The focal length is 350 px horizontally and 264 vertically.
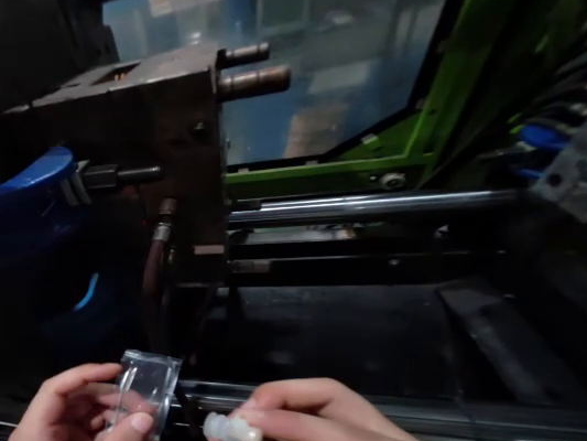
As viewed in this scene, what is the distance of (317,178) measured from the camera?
1.274 m

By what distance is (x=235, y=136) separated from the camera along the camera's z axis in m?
2.460

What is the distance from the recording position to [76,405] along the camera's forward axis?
0.168m

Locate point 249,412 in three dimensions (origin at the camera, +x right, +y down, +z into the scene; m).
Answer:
(-0.012, 0.107, 0.142)

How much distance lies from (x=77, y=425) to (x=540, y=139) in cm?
84.0

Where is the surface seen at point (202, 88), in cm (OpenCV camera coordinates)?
(-7.4, -14.6, 32.4)

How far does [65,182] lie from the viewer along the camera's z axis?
272mm

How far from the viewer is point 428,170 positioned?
126.4 centimetres

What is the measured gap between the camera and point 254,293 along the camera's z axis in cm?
107.1

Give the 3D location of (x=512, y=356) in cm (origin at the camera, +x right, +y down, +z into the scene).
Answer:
(41.1, 37.6, 93.5)

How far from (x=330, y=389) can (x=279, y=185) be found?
3.692 feet

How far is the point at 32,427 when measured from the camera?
13.7 centimetres

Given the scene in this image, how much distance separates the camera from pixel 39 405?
0.146 m

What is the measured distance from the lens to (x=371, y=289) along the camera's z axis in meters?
1.120

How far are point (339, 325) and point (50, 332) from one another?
89.0cm

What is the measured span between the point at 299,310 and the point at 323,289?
98mm
